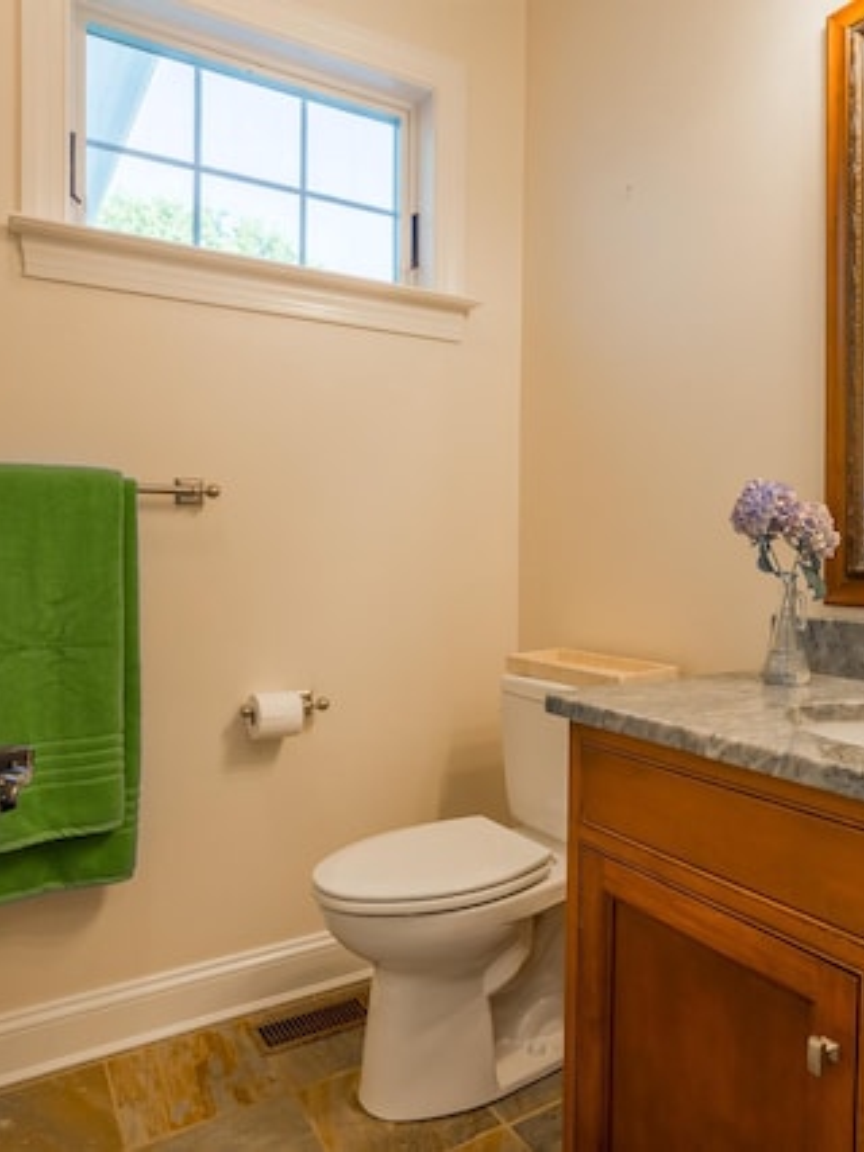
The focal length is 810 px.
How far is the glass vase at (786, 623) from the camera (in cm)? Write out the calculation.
Edges: (787, 574), (786, 687)
True size ≈ 18.7 cm
Size in the image = √((787 - 786)² + (687 - 574)²) = 113 px
Depth = focal length · true size / size in the image = 810 · 18.7 / 113 = 134.0 cm
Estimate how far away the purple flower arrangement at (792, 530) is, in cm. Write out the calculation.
Edges: (732, 506), (834, 556)
True size ≈ 18.5 cm
Size in the image = √((834 - 732)² + (556 - 506)²) = 114 px
Depth = focal length · true size / size in the image = 810 · 18.5 / 114 = 131.4 cm
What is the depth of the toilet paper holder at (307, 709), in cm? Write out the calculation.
Edges: (239, 710), (331, 703)
True size ≈ 21.9 cm
Size in the image = √((331 - 239)² + (710 - 703)²) = 92 px
Depth = focal length · true size / size in the image = 810 · 21.9 / 92 = 192.8 cm
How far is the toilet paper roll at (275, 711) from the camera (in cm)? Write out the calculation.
Edges: (244, 714), (306, 714)
True size ≈ 14.1 cm
Size in the image = 306 - 244 = 62 px
Depth = focal length · true size / size in the image = 810 · 14.1 / 62 = 184.2 cm
